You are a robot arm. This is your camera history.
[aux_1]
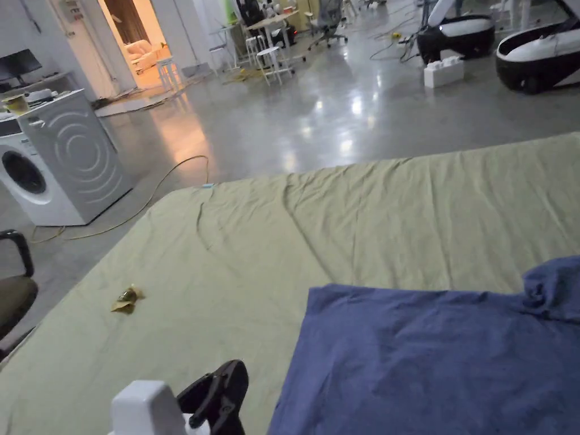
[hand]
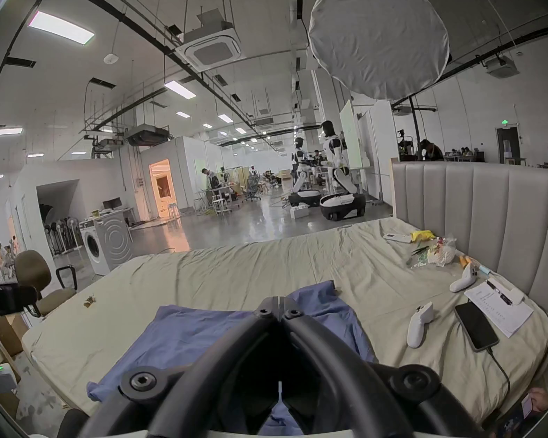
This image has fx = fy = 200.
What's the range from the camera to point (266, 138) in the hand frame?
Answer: 7.33 m.
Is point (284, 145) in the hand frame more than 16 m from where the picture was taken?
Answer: No.
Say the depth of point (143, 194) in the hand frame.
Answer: 6.85 m.
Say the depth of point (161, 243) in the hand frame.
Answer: 3.81 m.
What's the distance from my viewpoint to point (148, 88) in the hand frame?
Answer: 4.98 m.
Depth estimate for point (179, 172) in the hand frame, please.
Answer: 6.89 m.
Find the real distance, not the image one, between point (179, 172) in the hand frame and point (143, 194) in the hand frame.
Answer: 1.82 m.
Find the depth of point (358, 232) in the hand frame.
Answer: 1.03 m.
